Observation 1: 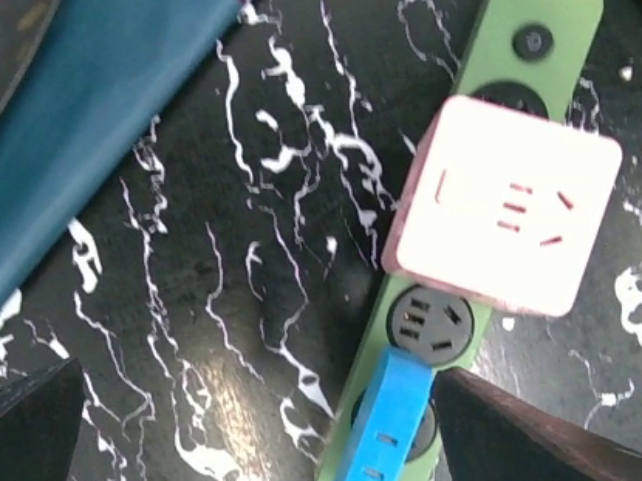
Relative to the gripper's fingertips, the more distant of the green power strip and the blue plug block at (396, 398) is the green power strip.
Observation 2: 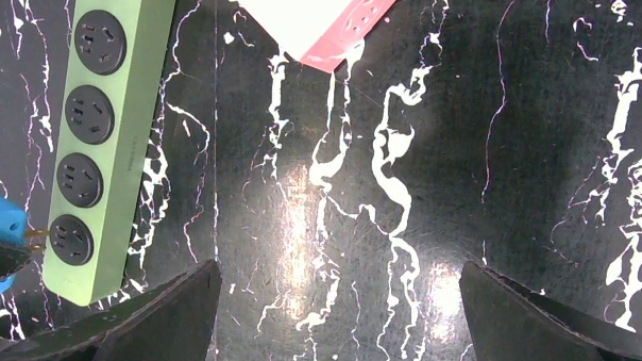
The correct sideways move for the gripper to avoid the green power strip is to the right.
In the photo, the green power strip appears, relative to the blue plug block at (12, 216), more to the right.
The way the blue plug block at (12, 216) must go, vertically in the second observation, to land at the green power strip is up.
